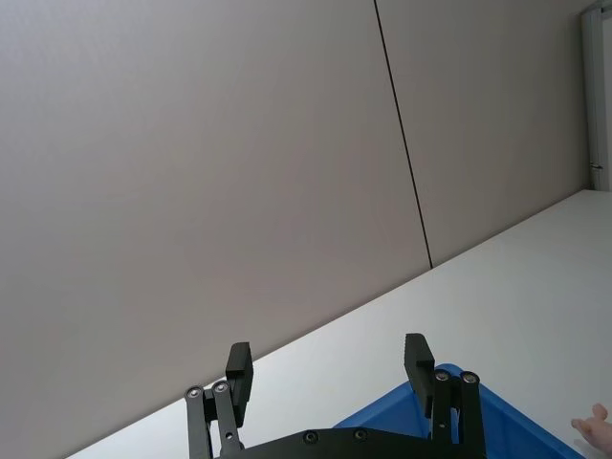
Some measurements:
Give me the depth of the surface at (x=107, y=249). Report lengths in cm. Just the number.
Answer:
47.8
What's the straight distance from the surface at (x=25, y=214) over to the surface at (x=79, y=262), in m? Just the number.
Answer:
0.081
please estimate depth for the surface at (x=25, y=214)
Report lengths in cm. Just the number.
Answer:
43.8
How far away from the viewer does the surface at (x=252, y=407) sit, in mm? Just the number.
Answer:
483
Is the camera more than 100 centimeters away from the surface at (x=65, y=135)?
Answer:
nope
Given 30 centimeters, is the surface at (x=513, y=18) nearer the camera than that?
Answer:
nope
